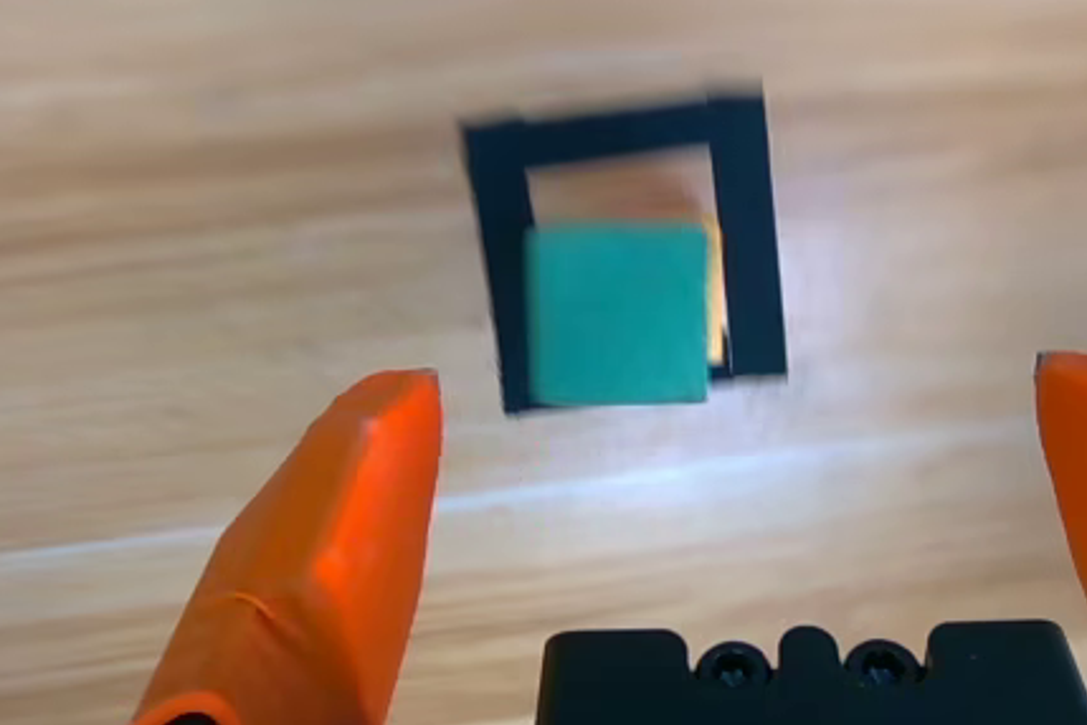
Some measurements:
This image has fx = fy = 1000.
How broad is the green cube located at (616,285)? roughly 2.0 inches
